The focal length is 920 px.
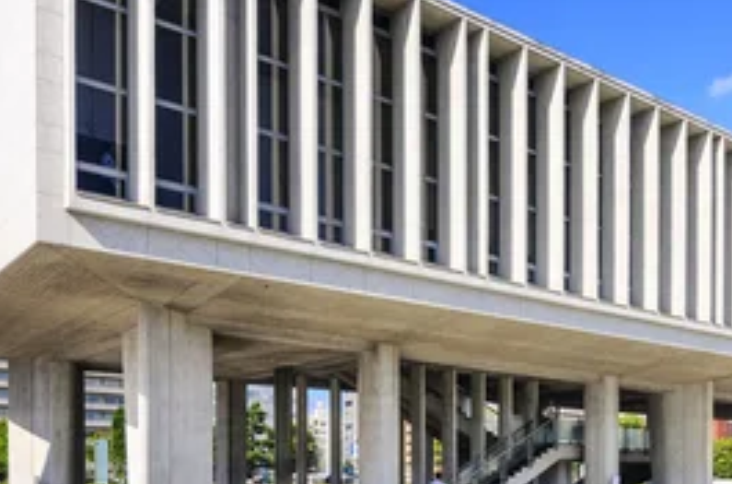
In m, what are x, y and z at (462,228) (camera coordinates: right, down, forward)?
(2.71, -0.36, 25.35)

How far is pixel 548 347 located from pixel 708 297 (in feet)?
23.3

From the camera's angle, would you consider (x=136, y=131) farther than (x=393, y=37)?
No

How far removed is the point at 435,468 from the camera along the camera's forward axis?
3877 cm

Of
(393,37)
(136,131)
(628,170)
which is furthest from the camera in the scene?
(628,170)

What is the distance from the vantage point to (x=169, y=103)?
22.4 meters

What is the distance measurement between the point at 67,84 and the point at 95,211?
2.65 m

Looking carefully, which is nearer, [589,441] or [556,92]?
[556,92]

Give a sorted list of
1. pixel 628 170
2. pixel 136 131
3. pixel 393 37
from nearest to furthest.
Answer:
1. pixel 136 131
2. pixel 393 37
3. pixel 628 170

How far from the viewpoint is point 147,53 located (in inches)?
811

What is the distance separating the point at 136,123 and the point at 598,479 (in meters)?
21.9

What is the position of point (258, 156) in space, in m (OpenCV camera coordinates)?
(-2.50, -2.00, 22.54)

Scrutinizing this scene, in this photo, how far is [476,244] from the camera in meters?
26.1

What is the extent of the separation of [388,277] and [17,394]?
58.0 ft

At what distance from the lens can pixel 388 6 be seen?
2559cm

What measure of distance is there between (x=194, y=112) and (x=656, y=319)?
16550 mm

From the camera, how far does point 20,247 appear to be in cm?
1918

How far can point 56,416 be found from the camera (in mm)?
32675

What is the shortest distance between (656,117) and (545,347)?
8.93m

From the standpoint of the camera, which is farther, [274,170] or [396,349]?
[396,349]

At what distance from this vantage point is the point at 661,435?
38142 mm

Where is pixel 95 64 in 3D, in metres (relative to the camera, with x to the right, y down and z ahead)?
(-5.93, -3.87, 21.60)

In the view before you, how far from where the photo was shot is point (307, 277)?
71.7ft
